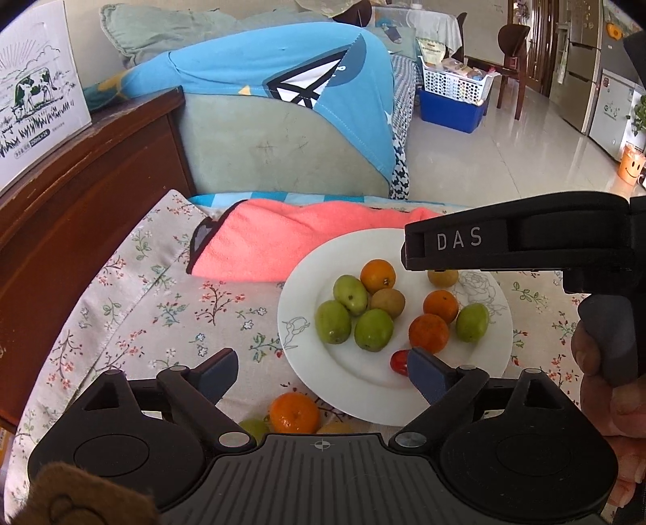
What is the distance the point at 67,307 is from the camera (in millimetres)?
238

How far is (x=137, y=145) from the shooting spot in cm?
30.5

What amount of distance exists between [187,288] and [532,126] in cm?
248.6

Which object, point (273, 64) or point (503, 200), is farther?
point (503, 200)

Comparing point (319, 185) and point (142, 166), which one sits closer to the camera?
point (142, 166)

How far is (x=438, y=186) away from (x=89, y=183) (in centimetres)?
107.1

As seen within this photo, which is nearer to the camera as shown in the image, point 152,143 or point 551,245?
point 551,245

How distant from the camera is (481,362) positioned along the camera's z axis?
20.7 centimetres

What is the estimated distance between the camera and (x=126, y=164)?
0.297m

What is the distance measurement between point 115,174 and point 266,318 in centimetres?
25.5

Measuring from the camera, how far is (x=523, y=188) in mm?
1012

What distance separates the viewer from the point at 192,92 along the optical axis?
1.121 ft

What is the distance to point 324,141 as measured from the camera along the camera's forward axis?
362 mm

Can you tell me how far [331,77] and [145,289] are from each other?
0.325 m

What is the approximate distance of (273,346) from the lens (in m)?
0.243

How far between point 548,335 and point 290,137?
38.2 centimetres

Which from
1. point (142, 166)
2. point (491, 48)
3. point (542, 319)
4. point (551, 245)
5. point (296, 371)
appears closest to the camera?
point (551, 245)

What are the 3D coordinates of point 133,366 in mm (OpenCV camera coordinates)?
(-175, 80, 231)

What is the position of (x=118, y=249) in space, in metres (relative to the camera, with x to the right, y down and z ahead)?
(-0.243, -0.035, 0.297)

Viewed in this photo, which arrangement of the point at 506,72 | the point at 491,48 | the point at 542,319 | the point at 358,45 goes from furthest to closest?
the point at 491,48, the point at 506,72, the point at 358,45, the point at 542,319

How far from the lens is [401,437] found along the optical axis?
0.200ft

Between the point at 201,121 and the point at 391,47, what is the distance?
1.528 metres

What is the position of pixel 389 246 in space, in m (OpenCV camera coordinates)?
(0.068, -0.034, 0.302)
